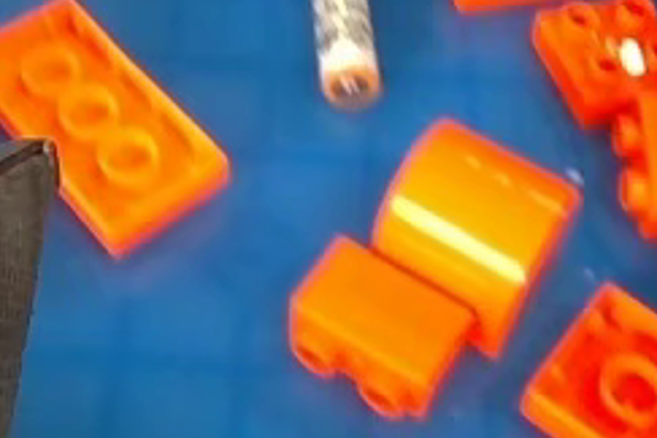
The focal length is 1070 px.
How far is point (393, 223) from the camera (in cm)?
20.8
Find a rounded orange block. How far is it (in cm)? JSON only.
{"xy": [471, 214], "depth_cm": 20.3}
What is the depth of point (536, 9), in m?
0.27
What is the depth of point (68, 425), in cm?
19.9
